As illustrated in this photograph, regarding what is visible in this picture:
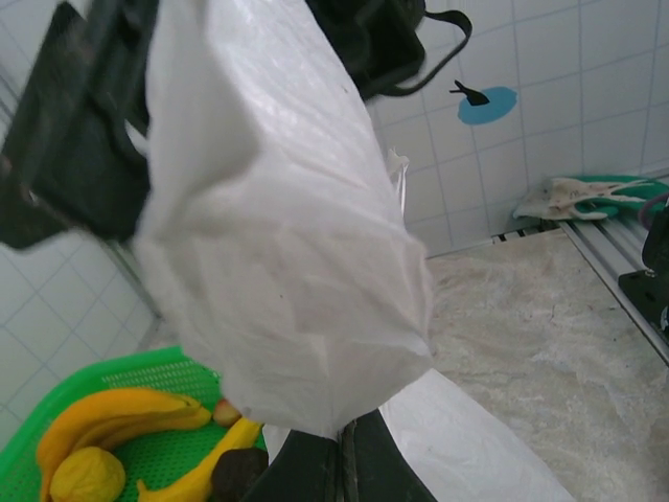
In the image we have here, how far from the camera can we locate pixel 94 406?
1.536 feet

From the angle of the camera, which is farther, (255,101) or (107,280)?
(107,280)

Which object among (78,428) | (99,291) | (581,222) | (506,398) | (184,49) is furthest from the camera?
(99,291)

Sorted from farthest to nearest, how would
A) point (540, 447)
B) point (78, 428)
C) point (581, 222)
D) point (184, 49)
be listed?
point (581, 222), point (78, 428), point (540, 447), point (184, 49)

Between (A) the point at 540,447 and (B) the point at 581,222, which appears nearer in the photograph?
(A) the point at 540,447

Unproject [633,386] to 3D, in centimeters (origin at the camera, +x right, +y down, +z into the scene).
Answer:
(29.2, 12.9, 39.4)

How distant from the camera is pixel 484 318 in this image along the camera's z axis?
0.521 metres

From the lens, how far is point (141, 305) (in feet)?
2.605

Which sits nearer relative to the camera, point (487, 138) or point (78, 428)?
point (78, 428)

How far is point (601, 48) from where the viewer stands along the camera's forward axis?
0.548 metres

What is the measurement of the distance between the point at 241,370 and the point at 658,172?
0.770 meters

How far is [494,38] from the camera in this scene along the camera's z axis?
547mm

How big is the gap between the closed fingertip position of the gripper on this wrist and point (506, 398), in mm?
395

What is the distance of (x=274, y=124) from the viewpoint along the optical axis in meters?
0.069

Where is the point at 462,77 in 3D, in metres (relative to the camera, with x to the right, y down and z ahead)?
(0.183, -0.248, 0.577)

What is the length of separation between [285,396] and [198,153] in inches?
1.80

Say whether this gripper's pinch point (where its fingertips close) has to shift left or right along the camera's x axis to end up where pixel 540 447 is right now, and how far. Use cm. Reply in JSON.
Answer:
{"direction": "right", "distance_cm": 19.2}

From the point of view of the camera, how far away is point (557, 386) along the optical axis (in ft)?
1.377

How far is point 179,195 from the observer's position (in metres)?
0.069

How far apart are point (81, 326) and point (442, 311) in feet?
1.839

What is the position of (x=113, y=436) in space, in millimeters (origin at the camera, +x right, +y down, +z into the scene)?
(-276, 230, 509)

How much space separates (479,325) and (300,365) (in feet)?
1.595

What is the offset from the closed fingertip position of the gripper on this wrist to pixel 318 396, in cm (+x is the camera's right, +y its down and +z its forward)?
(-0.4, -0.7, -2.2)

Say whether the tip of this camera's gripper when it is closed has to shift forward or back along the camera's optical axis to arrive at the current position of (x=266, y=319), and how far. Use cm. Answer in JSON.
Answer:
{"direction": "back", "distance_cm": 2.5}

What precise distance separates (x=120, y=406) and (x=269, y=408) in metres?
0.473

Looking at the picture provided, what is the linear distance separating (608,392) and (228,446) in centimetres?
39.2

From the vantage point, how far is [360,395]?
2.97 inches
